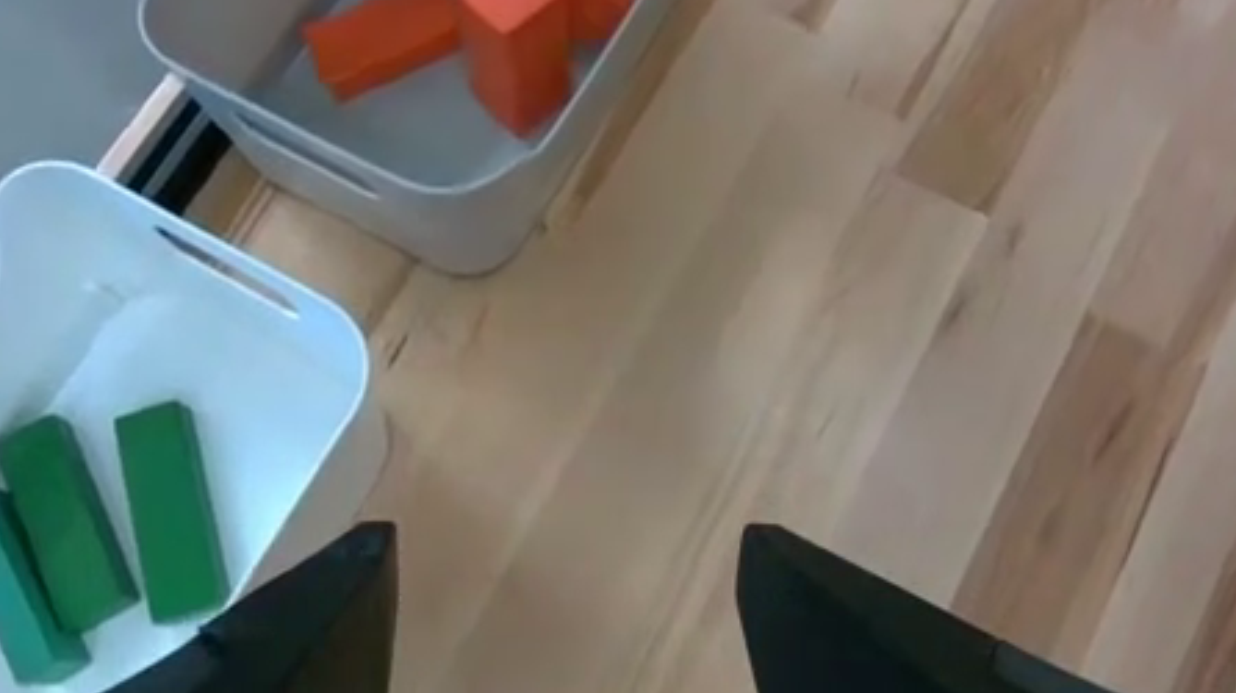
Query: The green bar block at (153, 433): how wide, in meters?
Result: Roughly 0.027 meters
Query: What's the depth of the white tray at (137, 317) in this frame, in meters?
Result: Roughly 0.341 meters
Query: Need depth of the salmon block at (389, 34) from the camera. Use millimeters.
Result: Roughly 352 millimeters
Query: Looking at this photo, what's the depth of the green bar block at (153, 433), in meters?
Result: Roughly 0.316 meters
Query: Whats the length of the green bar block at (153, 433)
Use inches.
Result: Roughly 2.9 inches
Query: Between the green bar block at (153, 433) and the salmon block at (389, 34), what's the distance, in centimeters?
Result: Roughly 17.8 centimeters
